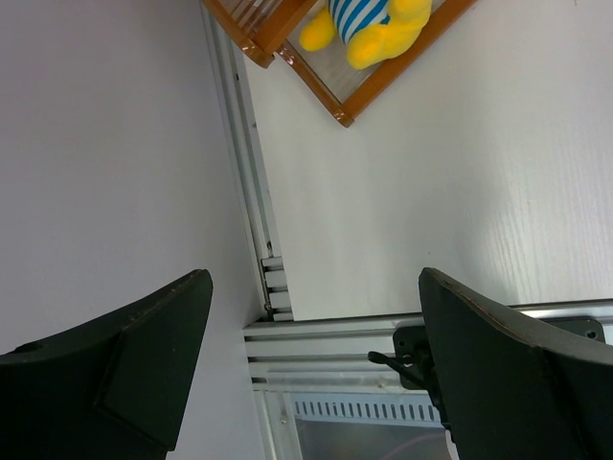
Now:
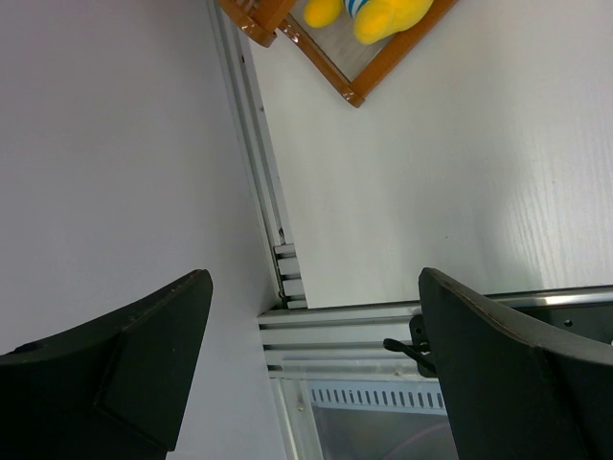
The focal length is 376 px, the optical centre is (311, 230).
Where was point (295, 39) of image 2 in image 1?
[290, 61]
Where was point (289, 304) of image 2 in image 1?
[275, 316]
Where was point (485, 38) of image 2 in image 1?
[466, 69]
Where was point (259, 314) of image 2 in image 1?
[244, 326]
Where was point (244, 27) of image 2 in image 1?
[245, 48]
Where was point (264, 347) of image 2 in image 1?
[249, 359]
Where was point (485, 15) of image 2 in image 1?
[467, 48]
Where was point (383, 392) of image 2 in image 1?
[366, 404]
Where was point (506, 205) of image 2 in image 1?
[485, 224]
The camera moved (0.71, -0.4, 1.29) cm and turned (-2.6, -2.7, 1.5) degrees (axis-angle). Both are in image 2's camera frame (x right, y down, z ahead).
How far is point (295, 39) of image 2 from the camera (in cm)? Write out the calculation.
Same point in image 1: (290, 61)
Lens distortion: small
With the camera's turn undone = (290, 61) rotated by (2.6, 2.7, -1.5) degrees = (303, 41)
Shift in x = 303 − 295 = 8 px, too small to triangulate
Estimated depth ≈ 37.8 cm
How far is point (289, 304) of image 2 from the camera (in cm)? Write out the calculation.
Same point in image 1: (275, 316)
Lens distortion: small
With the camera's turn undone = (275, 316) rotated by (2.6, 2.7, -1.5) degrees = (295, 299)
Shift in x = 295 − 289 = 6 px, too small to triangulate
Estimated depth ≈ 51.7 cm
